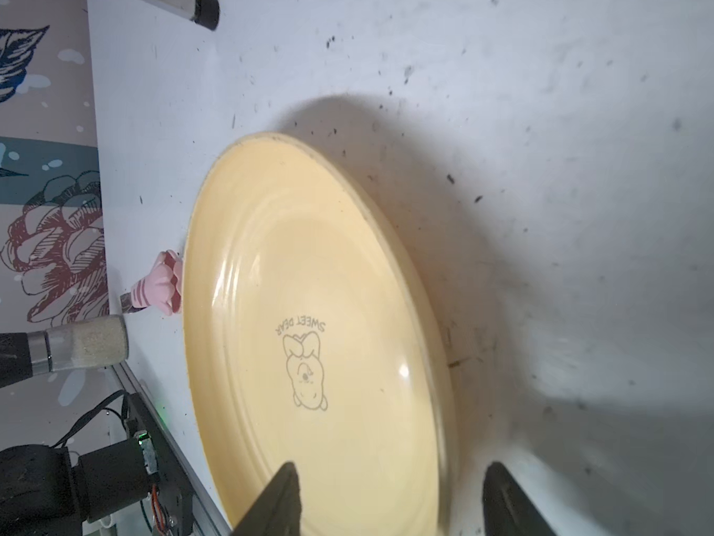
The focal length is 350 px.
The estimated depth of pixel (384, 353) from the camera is 13.2 centimeters.
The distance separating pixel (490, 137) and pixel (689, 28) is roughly 4.5 centimeters.
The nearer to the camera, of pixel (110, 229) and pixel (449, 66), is pixel (449, 66).
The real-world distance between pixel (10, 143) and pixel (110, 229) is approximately 16.9 centimeters.
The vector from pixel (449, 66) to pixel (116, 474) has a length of 45.9 centimeters.
